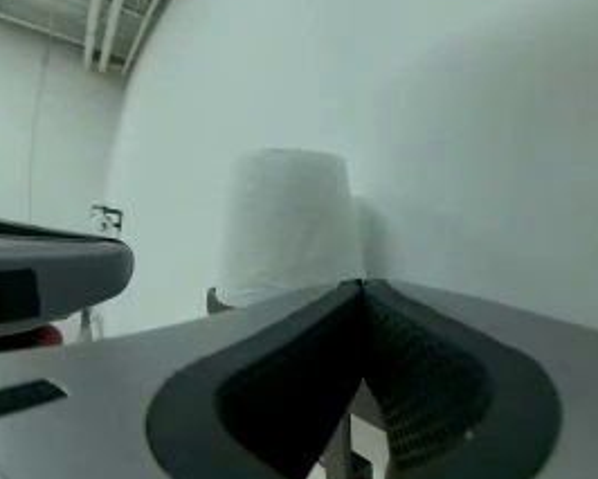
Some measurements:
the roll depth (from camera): 21.6 cm
